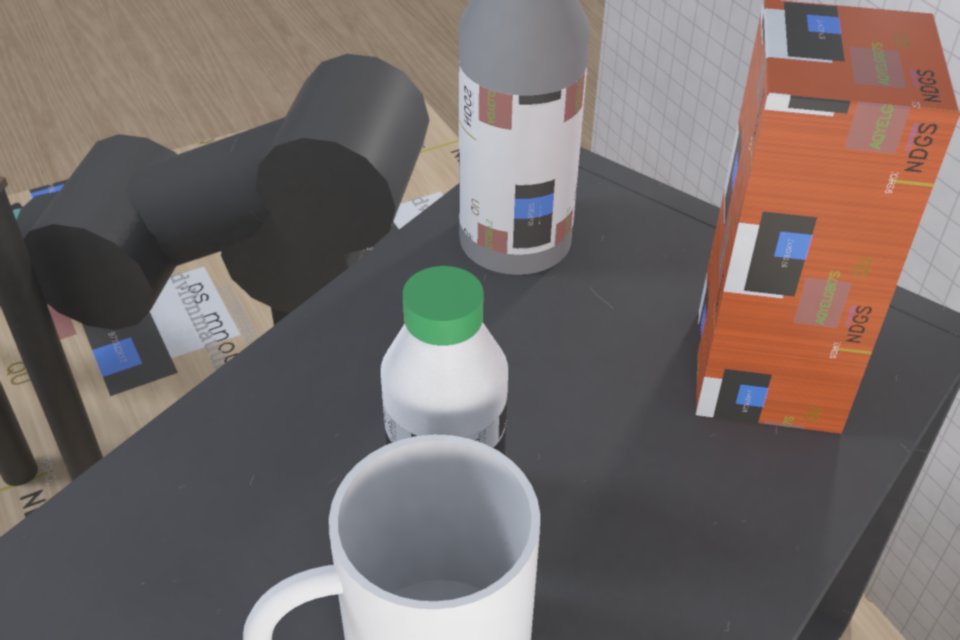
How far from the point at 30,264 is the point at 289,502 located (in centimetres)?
31.9

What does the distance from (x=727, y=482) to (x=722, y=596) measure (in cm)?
6.2

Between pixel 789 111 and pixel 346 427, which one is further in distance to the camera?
pixel 346 427

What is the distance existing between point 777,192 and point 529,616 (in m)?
0.20

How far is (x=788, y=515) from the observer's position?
0.50 metres

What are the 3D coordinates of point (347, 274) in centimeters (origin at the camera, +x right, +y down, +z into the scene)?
(-7.5, -2.6, 61.8)

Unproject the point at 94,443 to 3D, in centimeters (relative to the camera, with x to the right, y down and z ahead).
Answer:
(-29.6, 9.5, 84.2)

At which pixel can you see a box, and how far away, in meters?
(819,208), 0.448 meters

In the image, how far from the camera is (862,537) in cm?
72.2

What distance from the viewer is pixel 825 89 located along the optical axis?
418mm

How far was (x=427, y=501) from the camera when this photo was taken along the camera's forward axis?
1.420 feet

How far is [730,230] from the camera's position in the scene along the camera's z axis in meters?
0.49

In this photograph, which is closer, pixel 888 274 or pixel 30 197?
pixel 888 274

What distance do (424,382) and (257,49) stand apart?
2.26m

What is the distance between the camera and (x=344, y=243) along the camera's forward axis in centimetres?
75.8

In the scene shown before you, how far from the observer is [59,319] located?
102.4 centimetres

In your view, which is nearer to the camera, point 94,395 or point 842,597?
point 842,597

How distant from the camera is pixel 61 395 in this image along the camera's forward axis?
0.79 metres
